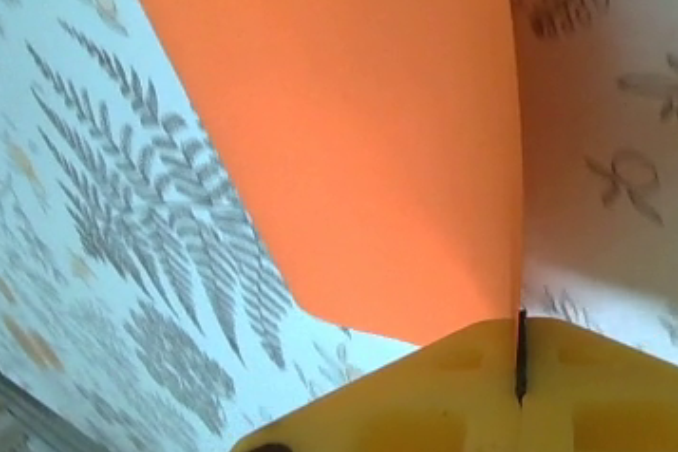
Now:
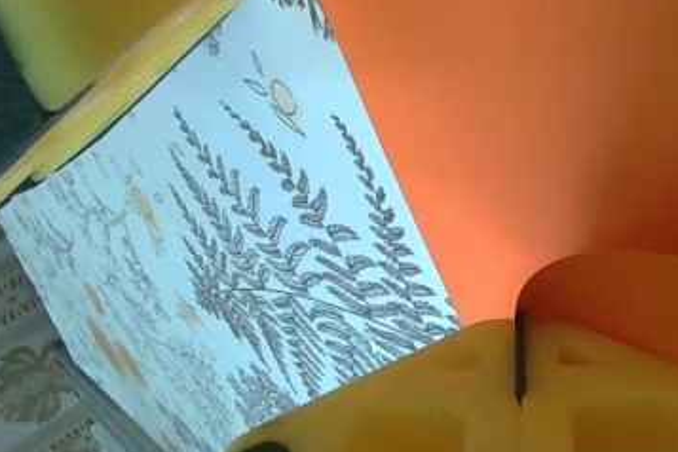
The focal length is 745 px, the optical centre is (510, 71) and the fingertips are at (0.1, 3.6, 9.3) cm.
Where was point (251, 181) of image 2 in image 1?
[98, 95]
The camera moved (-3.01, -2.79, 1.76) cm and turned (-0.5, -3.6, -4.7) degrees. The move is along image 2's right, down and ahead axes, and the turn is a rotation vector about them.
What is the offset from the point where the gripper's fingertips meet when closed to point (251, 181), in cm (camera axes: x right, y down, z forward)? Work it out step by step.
Same point in image 1: (98, 95)
Lens distortion: small
With the camera's turn undone = (98, 95) rotated by (0.5, 3.6, 4.7) degrees = (157, 57)
Disparity in y = 57 - 181 = -124 px
Pixels from centre = 57 - 71 = -14 px
Depth = (focal length * move down - pixels from centre * move ahead) / disparity = (745 * (-2.79) - (-14) * 1.76) / (-124) = (-2078.55 - (-24.64)) / (-124) = -2053.91 / (-124) = 16.6 cm
Right of the camera = (x - centre x) * depth / focal length = (251 - 510) * 16.6 / 745 = -5.8 cm
Down from the camera = (y - centre y) * depth / focal length = (181 - 71) * 16.6 / 745 = 2.5 cm
From the fingertips = (right, down, depth) - fingertips = (-5.8, 2.5, 16.6) - (0.1, 3.6, 9.3) = (-5.9, -1.1, 7.3) cm
Between the fingers? no
